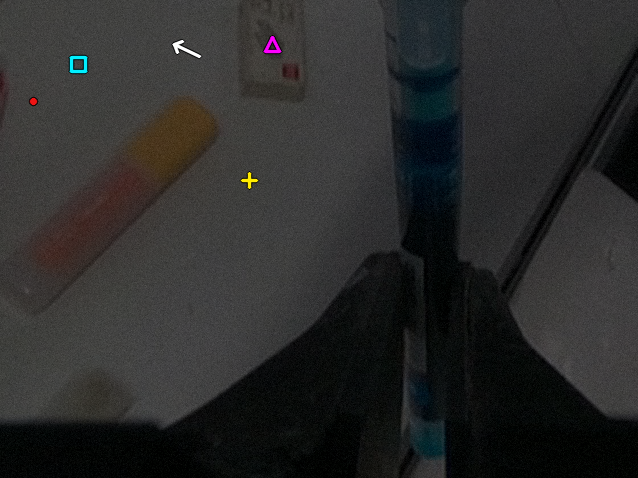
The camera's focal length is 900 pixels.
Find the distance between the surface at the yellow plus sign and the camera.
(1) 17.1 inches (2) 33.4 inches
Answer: (1)
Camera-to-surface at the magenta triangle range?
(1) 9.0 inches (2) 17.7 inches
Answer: (2)
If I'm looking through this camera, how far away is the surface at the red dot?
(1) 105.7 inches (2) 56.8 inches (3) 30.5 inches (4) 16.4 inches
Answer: (4)
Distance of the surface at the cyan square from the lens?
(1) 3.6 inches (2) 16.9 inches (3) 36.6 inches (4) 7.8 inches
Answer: (2)
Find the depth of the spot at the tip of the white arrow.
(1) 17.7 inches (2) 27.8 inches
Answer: (1)
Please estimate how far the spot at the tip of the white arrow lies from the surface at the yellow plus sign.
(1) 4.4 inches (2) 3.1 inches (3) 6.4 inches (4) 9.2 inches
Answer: (2)
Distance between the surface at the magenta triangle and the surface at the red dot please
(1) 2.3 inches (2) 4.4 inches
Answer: (2)
